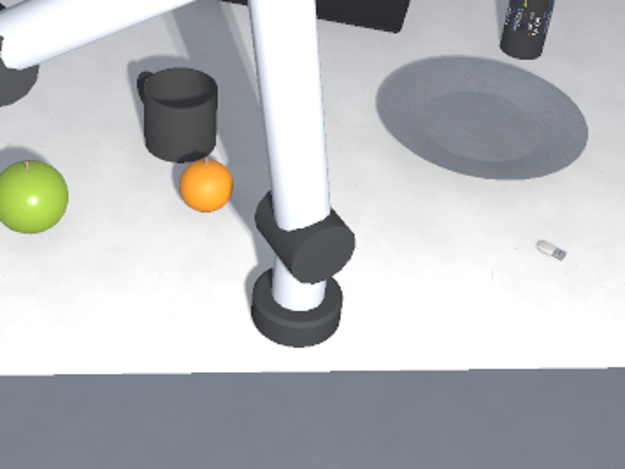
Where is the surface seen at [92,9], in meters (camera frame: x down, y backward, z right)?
(-0.175, -0.819, -0.171)

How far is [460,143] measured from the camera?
51.79 inches

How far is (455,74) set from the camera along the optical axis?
1.42 metres

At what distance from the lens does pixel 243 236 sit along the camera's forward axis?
3.812 ft

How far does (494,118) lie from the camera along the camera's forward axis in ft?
4.46

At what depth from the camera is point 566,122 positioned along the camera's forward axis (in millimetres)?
1351

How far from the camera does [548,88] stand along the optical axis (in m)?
1.40

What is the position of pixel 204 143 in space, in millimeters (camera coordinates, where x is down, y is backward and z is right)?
(-107, -1244, -126)

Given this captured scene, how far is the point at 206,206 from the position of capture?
115.8 centimetres

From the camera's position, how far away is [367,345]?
3.477 feet

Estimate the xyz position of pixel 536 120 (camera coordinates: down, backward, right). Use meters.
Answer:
(-0.146, -1.366, 0.286)

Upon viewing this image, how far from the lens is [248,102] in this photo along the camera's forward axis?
135.0 cm
